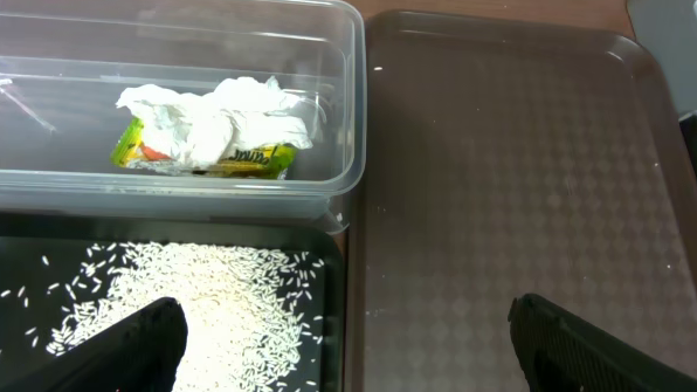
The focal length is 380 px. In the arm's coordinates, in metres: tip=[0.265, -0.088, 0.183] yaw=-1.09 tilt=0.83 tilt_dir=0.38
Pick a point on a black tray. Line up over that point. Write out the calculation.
Black tray: pixel (11, 239)
Going straight down, the gripper lands at: (312, 324)
Error right in the image ≈ -0.218 m
Error up in the image ≈ 0.054 m
Image right, in the arm's axes = (cos(yaw), sin(yaw)) = (cos(-1.09), sin(-1.09)) = (0.462, -0.887)
Image up, in the arm's axes = (-sin(yaw), cos(yaw)) = (0.887, 0.462)
Move = error right · image right + error up · image up = -0.218 · (0.462, -0.887) + 0.054 · (0.887, 0.462) = (-0.053, 0.218) m
Target = tip + move = (0.265, -0.088) + (-0.053, 0.218) = (0.212, 0.130) m
Length of the move = √((-0.053)² + 0.218²) = 0.224 m
Lined up already (within 0.02 m)? 0.224 ≥ 0.02, so no
